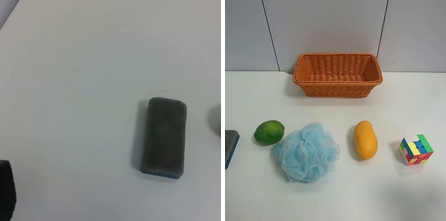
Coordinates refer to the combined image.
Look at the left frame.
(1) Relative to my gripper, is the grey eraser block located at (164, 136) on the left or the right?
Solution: Confirmed: right.
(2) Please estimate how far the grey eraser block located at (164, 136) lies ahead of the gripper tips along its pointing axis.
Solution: The grey eraser block located at (164, 136): 19.8 centimeters.
